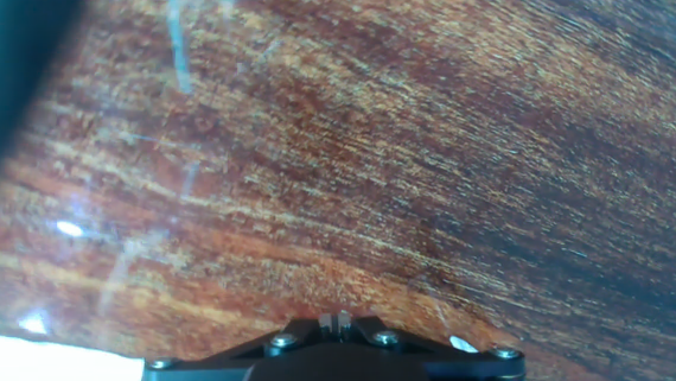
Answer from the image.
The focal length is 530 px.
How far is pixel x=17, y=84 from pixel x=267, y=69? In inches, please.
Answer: 4.1 inches
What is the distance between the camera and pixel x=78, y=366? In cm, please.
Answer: 29.2 centimeters
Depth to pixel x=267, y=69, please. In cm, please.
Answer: 23.7 centimeters
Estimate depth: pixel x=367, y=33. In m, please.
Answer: 0.236 meters
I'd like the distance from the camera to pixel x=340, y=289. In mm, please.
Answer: 294 millimeters
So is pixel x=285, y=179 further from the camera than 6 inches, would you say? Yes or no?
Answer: yes
